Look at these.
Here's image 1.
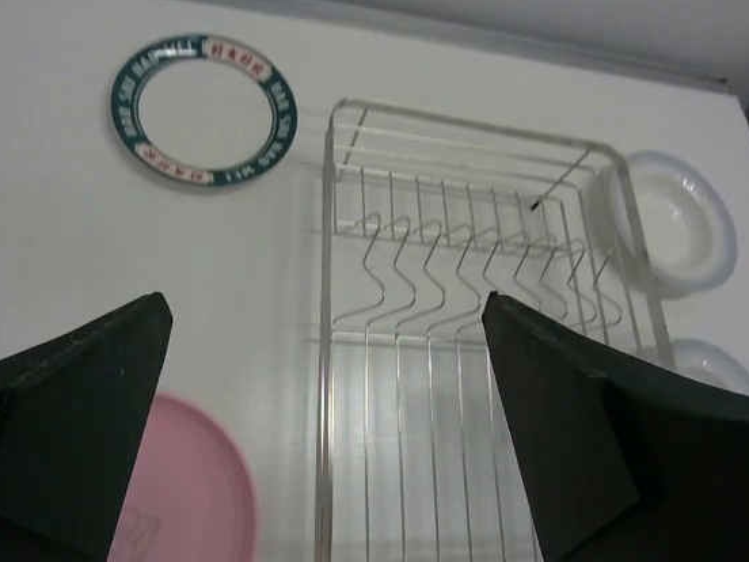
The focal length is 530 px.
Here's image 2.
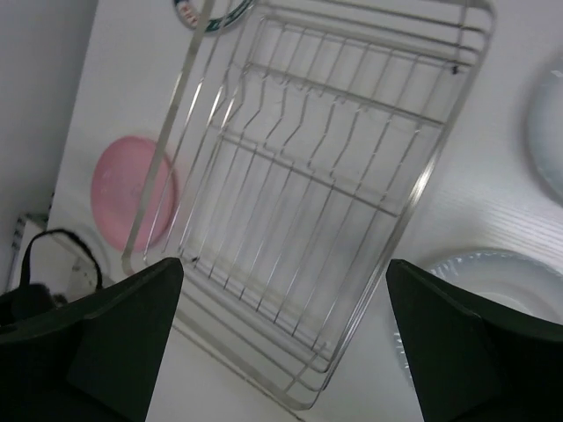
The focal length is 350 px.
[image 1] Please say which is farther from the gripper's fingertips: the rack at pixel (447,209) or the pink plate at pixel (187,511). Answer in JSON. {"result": "rack"}
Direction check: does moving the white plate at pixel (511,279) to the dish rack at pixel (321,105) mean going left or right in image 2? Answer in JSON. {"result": "left"}
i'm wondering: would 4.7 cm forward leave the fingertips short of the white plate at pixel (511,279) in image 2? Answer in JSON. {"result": true}
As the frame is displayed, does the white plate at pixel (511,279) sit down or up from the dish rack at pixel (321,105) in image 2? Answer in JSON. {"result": "down"}
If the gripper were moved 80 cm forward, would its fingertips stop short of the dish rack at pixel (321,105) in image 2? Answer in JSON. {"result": false}
